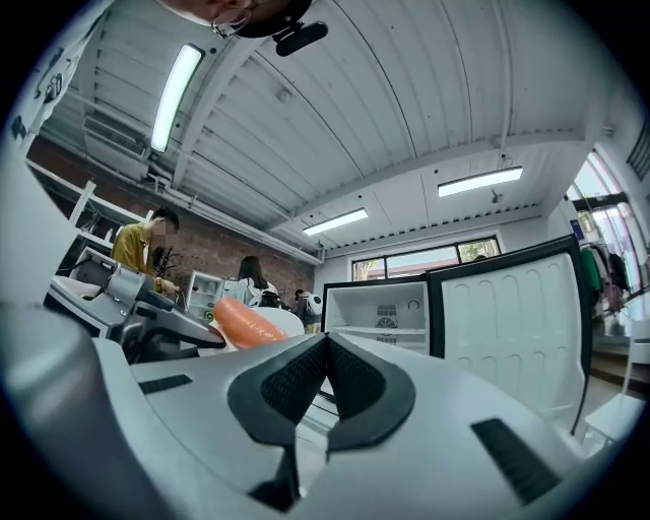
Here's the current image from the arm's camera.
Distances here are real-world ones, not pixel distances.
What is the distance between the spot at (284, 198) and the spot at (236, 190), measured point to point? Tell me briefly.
~0.86 metres
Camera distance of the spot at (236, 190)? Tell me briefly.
Maybe 2.26 metres.
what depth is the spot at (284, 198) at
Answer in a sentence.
The camera is 2.47 metres from the spot at (284, 198).
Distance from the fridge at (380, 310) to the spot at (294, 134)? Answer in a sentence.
They're about 1.90 metres apart.
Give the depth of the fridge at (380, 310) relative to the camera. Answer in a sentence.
It's 0.67 metres away.
